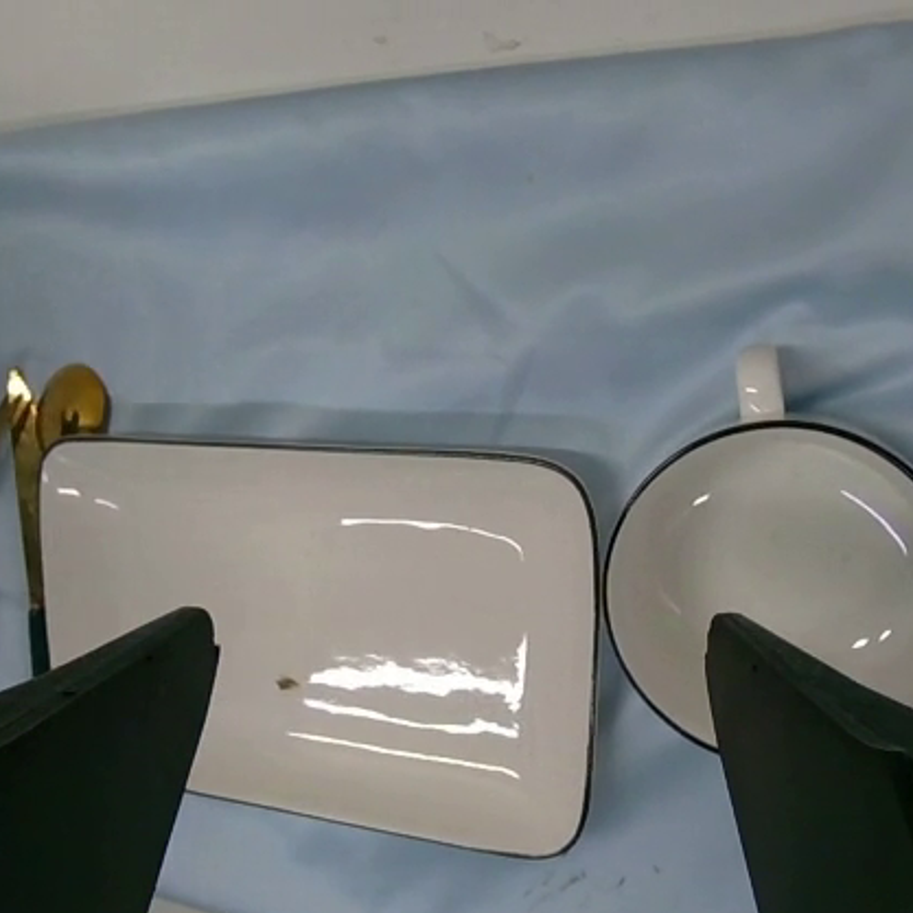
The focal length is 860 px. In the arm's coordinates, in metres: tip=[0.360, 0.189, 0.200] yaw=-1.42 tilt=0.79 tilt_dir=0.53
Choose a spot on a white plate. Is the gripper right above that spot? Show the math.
White plate: pixel (320, 550)
Spot straight below the gripper: (618, 524)
Error right in the image ≈ -0.129 m
Error up in the image ≈ -0.022 m
Image right, in the arm's axes = (cos(yaw), sin(yaw)) = (cos(-1.42), sin(-1.42)) = (0.150, -0.989)
Image up, in the arm's axes = (-sin(yaw), cos(yaw)) = (0.989, 0.150)
Move = error right · image right + error up · image up = -0.129 · (0.150, -0.989) + (-0.022) · (0.989, 0.150) = (-0.041, 0.124) m
Goal = tip + move = (0.360, 0.189) + (-0.041, 0.124) = (0.319, 0.313) m
Distance to move = √((-0.041)² + 0.124²) = 0.131 m
Lined up (within 0.02 m)? 0.131 ≥ 0.02, so no
